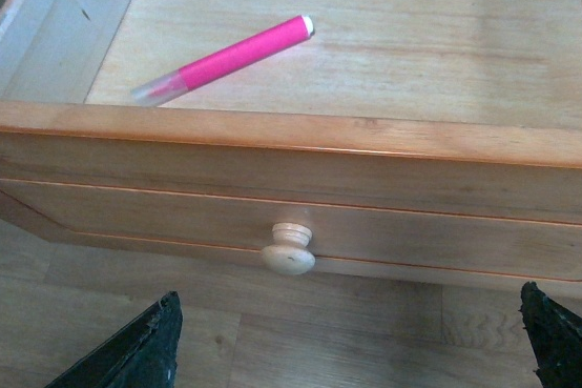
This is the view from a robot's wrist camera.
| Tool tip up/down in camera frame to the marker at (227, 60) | up |
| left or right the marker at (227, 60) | left |
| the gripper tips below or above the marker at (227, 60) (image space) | below |
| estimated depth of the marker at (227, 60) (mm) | 281 |
